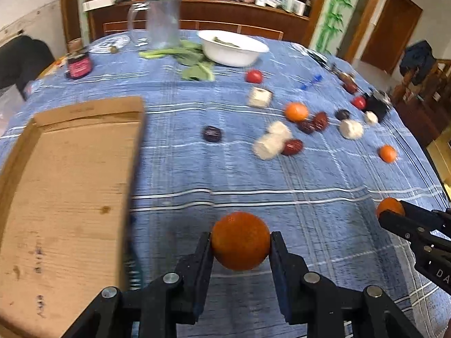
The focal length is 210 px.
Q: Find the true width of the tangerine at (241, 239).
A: 0.031 m
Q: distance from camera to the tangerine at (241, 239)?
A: 0.103 m
